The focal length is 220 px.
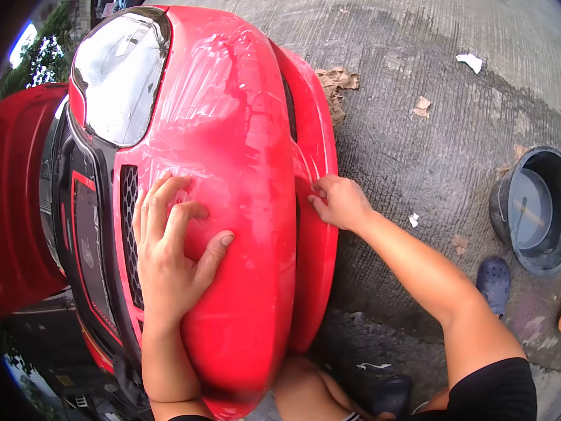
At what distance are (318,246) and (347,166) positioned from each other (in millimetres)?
313

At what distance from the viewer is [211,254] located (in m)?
0.230

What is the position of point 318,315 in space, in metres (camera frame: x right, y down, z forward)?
(0.093, 0.268, 0.499)

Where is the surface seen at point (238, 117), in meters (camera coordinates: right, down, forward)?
(-0.054, -0.116, 0.253)

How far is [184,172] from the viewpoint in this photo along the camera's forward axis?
9.57 inches

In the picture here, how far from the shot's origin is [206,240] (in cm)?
25.0

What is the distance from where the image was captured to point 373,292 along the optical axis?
2.048 feet

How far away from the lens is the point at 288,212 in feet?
0.991

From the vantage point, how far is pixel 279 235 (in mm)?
279

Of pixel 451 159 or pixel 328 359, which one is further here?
pixel 328 359

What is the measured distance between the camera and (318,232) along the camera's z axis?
480 millimetres

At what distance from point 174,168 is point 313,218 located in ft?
1.061

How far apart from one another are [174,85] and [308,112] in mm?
315

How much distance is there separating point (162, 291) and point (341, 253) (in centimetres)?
58.8

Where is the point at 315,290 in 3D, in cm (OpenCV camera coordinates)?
(8.1, 19.1, 48.7)

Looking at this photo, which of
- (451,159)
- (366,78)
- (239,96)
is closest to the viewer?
(239,96)

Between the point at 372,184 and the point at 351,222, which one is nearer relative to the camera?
the point at 351,222

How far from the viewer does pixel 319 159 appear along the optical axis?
46.8 centimetres

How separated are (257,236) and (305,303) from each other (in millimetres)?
316

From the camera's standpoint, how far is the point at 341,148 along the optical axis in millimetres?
667

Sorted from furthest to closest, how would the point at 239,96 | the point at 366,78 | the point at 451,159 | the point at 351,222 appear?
the point at 366,78 → the point at 451,159 → the point at 351,222 → the point at 239,96

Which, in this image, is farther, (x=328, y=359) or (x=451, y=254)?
(x=328, y=359)

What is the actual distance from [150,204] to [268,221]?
14.0 cm
